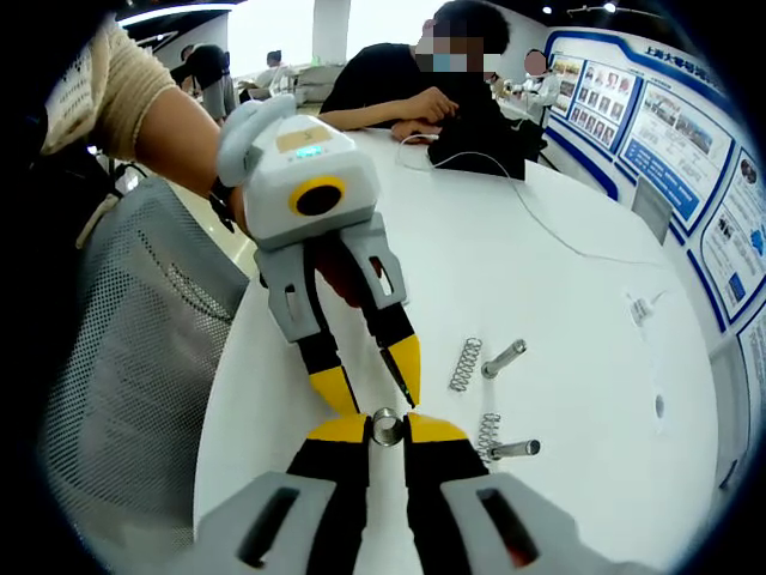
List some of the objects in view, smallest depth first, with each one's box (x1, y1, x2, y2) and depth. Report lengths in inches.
metal spring: [476, 412, 501, 466]; 7.3 in
metal spring: [449, 338, 482, 392]; 8.8 in
black bag: [427, 116, 539, 181]; 15.6 in

